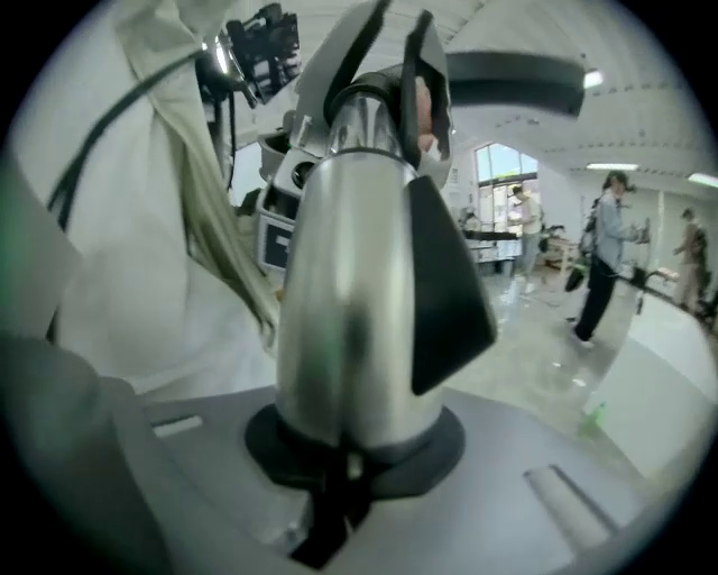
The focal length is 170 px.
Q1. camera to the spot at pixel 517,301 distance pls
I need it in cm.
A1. It's about 181.4 centimetres away.

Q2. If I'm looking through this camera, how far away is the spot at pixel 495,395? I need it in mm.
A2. Somewhere near 783 millimetres.

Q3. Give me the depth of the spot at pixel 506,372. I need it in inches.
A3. Its depth is about 36.1 inches.

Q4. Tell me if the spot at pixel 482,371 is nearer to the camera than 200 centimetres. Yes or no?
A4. Yes.

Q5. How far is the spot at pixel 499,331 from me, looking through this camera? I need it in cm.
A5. Maybe 134.2 centimetres.

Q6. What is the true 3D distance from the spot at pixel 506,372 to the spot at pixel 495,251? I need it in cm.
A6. approx 256.8 centimetres

